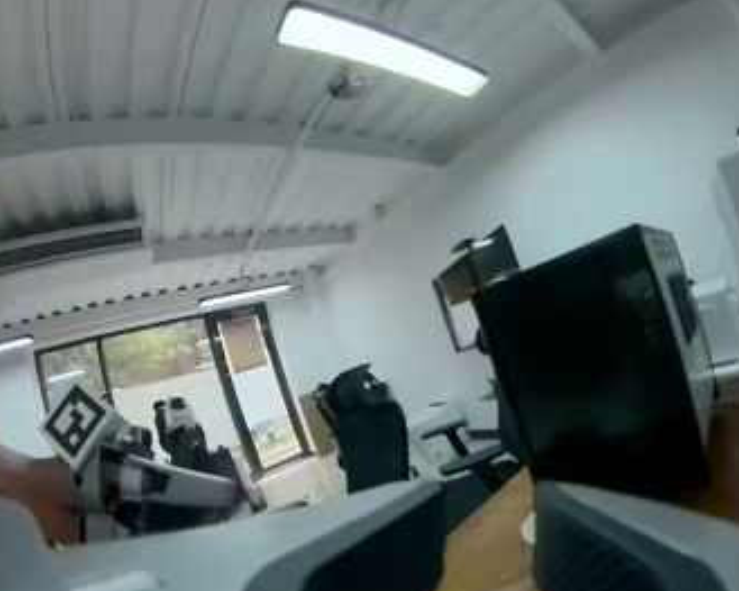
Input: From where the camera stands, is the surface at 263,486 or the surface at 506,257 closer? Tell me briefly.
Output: The surface at 506,257, it seems.
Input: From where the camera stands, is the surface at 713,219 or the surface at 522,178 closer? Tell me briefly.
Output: The surface at 713,219, it seems.
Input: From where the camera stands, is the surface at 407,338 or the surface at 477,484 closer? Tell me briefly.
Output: The surface at 477,484, it seems.
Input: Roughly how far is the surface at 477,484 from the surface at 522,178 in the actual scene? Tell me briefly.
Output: I'd say 7.3 ft.
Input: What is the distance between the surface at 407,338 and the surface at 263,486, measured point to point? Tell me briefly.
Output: My estimate is 9.8 ft.
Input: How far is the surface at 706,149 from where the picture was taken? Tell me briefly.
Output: 4.1 ft.
